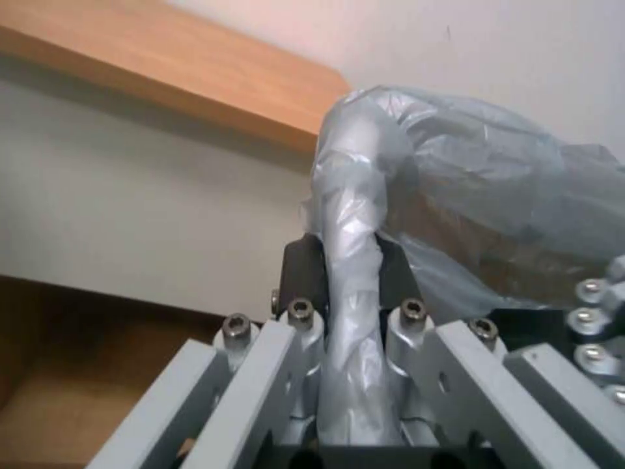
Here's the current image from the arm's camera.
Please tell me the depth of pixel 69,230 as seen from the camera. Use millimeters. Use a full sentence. The camera is separated from pixel 69,230 by 254 mm.
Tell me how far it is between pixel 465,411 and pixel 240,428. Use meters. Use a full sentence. The Euclidean distance from pixel 465,411 to pixel 240,428 measures 0.052 m.
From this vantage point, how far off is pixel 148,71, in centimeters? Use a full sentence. Pixel 148,71 has a depth from the camera of 21.2 cm.
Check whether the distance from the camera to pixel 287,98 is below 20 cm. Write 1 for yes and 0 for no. 0
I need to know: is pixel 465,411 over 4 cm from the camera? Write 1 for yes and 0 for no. 1
